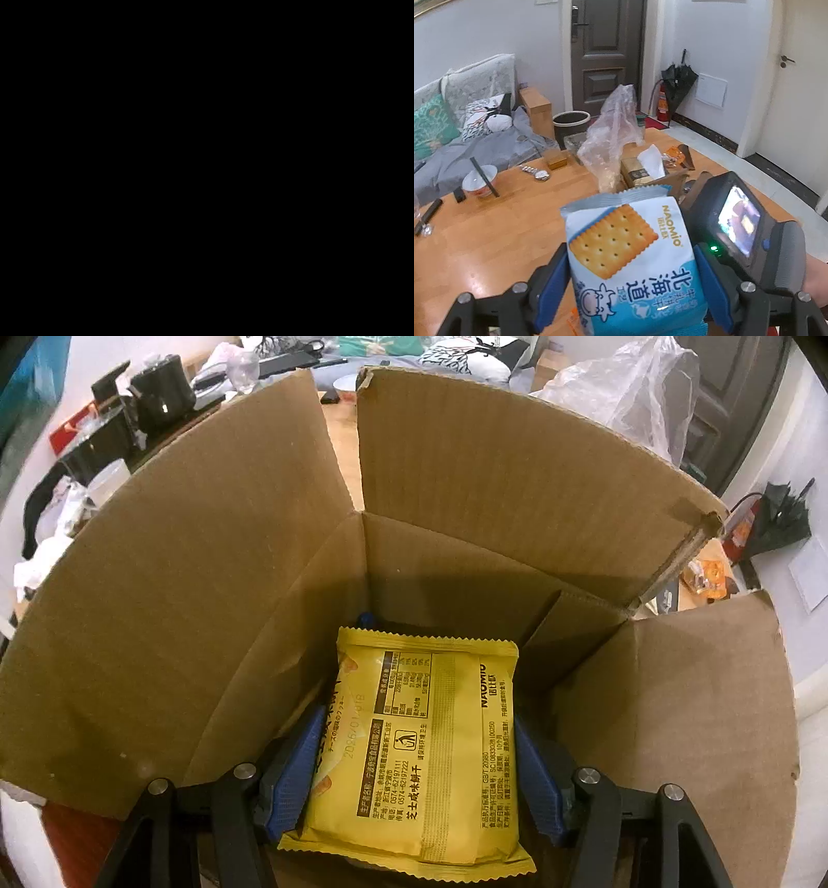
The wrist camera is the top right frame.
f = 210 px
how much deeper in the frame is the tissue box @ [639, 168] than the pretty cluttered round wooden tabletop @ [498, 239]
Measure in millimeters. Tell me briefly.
Depth difference is 113 mm.
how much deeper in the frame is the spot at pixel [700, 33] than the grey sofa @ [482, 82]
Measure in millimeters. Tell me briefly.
Depth difference is 413 mm.
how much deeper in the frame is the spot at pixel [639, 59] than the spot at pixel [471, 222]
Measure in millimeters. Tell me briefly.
Depth difference is 1801 mm.
